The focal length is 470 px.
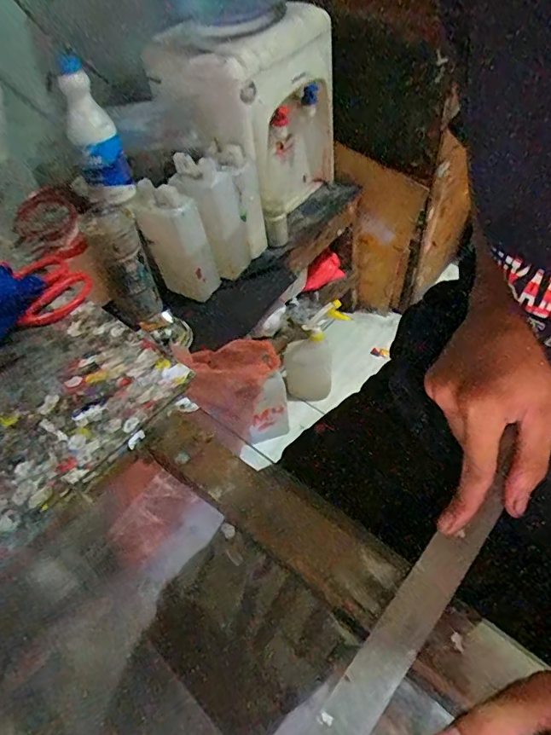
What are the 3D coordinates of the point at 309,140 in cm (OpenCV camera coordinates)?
(6.8, -46.1, 96.0)

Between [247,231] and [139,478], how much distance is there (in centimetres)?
60.4

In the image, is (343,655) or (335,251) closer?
(343,655)

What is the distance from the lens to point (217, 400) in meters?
0.810

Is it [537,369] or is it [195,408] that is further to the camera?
[195,408]

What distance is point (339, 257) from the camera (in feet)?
3.714

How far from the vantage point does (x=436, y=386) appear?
0.988 feet

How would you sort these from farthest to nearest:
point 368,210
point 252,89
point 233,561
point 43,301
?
point 368,210 > point 252,89 > point 43,301 > point 233,561

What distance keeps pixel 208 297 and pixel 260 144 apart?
279 millimetres

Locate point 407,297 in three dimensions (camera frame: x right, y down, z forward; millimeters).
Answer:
(338, -180, 1213)

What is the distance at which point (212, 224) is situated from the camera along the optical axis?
796 millimetres

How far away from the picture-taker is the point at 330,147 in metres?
0.991

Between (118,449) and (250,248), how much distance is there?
1.932 ft

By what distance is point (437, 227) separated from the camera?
43.63 inches

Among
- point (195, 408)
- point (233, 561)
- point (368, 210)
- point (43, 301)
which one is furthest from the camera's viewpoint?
point (368, 210)

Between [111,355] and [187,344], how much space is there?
0.350 meters

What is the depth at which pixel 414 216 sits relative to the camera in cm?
101.7

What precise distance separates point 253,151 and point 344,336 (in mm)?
542

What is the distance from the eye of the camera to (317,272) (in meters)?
1.136

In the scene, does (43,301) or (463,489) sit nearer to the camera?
(463,489)

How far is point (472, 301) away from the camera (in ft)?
1.109

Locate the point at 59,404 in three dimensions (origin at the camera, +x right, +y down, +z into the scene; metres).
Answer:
(-0.187, 0.032, 0.409)

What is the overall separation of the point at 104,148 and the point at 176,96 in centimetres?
14.0
